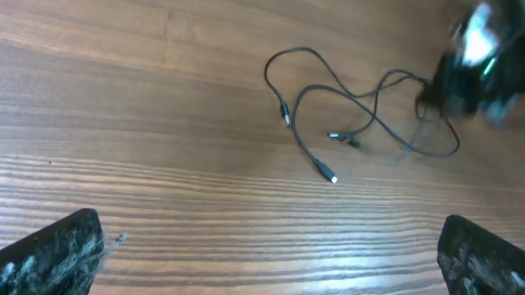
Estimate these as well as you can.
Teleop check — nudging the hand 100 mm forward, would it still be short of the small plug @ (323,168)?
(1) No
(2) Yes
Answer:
2
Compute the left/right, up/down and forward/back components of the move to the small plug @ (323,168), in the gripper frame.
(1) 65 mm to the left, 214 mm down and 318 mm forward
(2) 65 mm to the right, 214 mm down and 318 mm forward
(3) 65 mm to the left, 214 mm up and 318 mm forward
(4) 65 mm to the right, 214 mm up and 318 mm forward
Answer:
2
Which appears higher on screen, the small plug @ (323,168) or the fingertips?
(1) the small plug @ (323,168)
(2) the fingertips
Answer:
1
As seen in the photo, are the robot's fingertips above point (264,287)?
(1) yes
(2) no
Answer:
1
